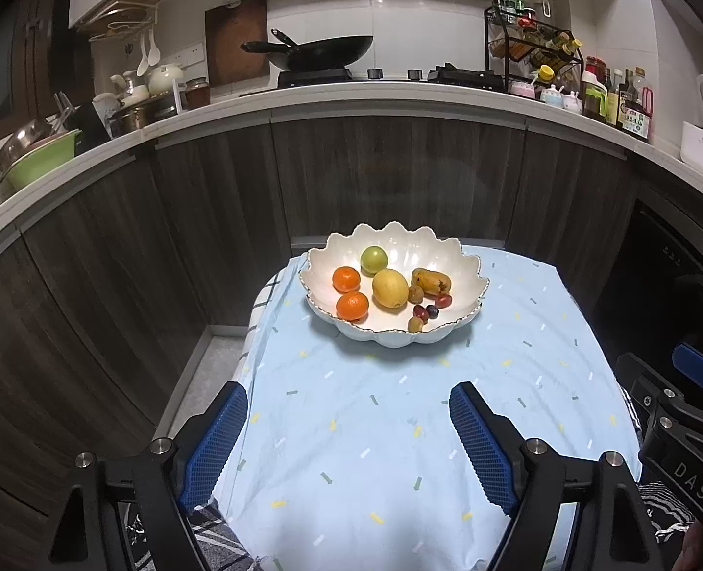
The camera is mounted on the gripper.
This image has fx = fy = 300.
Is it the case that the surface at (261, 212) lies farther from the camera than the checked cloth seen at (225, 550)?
Yes.
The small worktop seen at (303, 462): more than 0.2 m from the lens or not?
Yes.
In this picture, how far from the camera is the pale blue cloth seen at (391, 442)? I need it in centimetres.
About 29.6 cm from the camera.
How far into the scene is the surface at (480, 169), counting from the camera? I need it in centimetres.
Around 62.7 cm.
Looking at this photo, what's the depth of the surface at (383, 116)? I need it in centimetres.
58.0 cm or so.
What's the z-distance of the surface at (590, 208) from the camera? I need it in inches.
Looks like 24.6 in.
